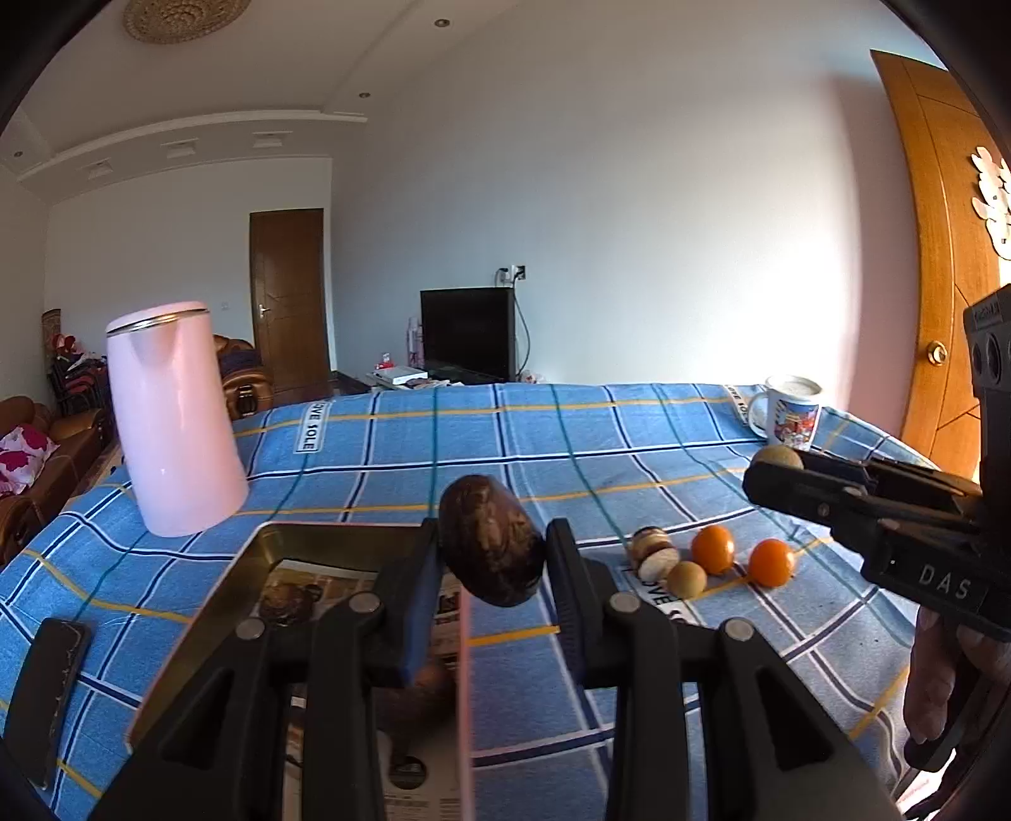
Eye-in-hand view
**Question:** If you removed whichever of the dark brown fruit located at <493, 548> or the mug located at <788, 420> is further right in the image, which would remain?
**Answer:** the dark brown fruit

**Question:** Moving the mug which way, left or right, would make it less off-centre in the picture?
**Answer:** left

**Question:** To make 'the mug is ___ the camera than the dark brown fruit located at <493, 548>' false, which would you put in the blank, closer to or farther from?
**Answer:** closer to

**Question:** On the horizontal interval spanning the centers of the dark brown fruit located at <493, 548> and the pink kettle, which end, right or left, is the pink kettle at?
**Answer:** left

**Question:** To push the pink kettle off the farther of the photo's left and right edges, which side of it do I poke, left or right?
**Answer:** left

